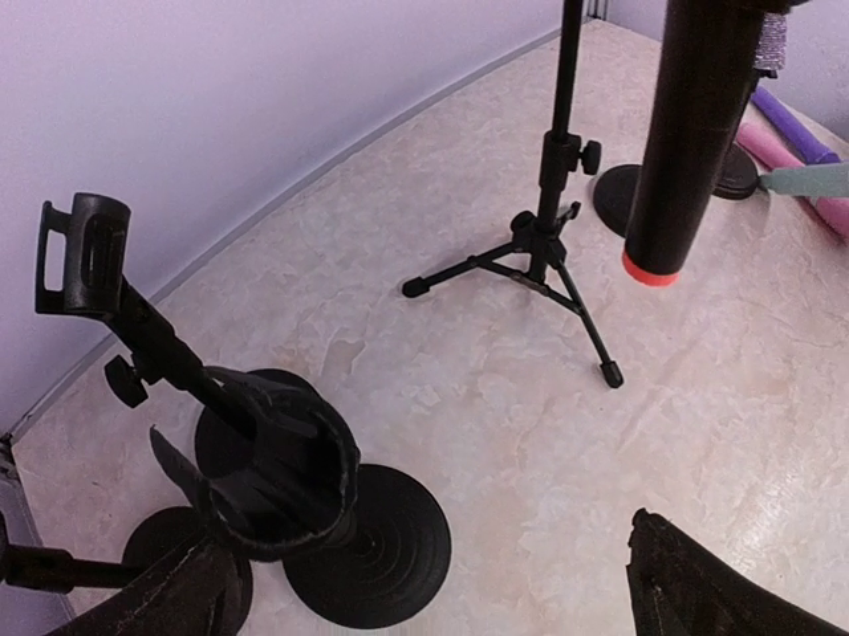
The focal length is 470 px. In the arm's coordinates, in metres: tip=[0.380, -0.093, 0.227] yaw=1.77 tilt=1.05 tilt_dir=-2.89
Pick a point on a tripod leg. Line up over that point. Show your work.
Tripod leg: pixel (612, 371)
Where the gripper would land: (462, 580)
Offset right in the image ≈ 0.119 m
Offset up in the image ≈ 0.139 m
Image right, in the arm's axes = (cos(yaw), sin(yaw)) = (cos(1.77), sin(1.77)) = (-0.198, 0.980)
Image up, in the arm's axes = (-sin(yaw), cos(yaw)) = (-0.980, -0.198)
Move = offset right * image right + offset up * image up = 0.119 * (-0.198, 0.980) + 0.139 * (-0.980, -0.198) = (-0.160, 0.089) m
Goal = tip + move = (0.380, -0.093) + (-0.160, 0.089) = (0.220, -0.004) m
Distance to move = sqrt((-0.160)^2 + 0.089^2) = 0.183 m
Lined up already (within 0.02 m)? 0.183 >= 0.02, so no
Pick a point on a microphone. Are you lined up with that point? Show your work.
Microphone: pixel (711, 53)
Where the gripper would land: (462, 580)
Offset right in the image ≈ 0.102 m
Offset up in the image ≈ 0.129 m
Image right, in the arm's axes = (cos(yaw), sin(yaw)) = (cos(1.77), sin(1.77)) = (-0.198, 0.980)
Image up, in the arm's axes = (-sin(yaw), cos(yaw)) = (-0.980, -0.198)
Move = offset right * image right + offset up * image up = 0.102 * (-0.198, 0.980) + 0.129 * (-0.980, -0.198) = (-0.147, 0.074) m
Goal = tip + move = (0.380, -0.093) + (-0.147, 0.074) = (0.233, -0.019) m
Distance to move = sqrt((-0.147)^2 + 0.074^2) = 0.165 m
Lined up (within 0.02 m)? 0.165 >= 0.02, so no
